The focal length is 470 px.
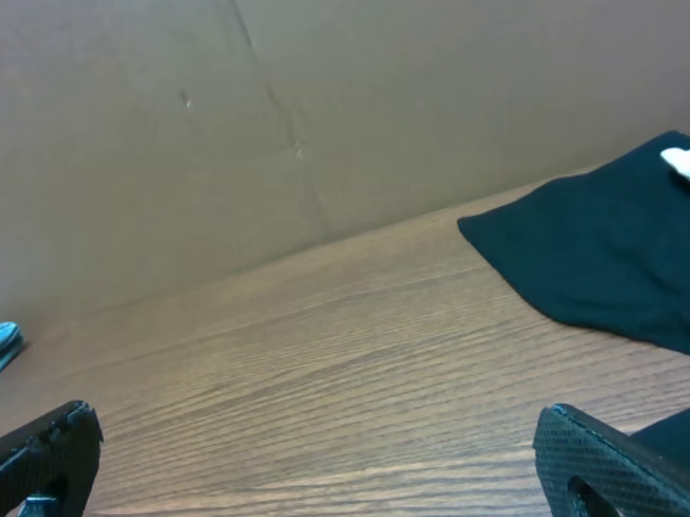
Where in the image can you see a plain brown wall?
[76,144]

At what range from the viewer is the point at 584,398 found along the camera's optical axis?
0.987 ft

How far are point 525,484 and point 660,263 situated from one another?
0.218m

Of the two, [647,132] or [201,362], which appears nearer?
[201,362]

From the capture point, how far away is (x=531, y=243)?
466mm

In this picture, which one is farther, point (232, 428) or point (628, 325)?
point (232, 428)

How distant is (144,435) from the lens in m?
0.412

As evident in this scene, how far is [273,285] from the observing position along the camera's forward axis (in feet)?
1.947

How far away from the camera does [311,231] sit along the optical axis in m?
0.653

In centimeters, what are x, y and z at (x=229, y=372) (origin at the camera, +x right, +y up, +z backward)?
(-11.6, -11.3, -45.7)

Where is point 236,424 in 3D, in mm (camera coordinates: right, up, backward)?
(-91, -139, -385)

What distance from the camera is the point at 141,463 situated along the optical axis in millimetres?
383

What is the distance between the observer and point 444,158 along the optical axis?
599 millimetres

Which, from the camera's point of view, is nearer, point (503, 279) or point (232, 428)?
point (232, 428)

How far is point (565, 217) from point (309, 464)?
343 millimetres

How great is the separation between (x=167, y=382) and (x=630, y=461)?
0.476m

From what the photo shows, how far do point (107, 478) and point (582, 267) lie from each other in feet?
1.445

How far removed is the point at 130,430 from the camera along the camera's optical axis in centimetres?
42.8
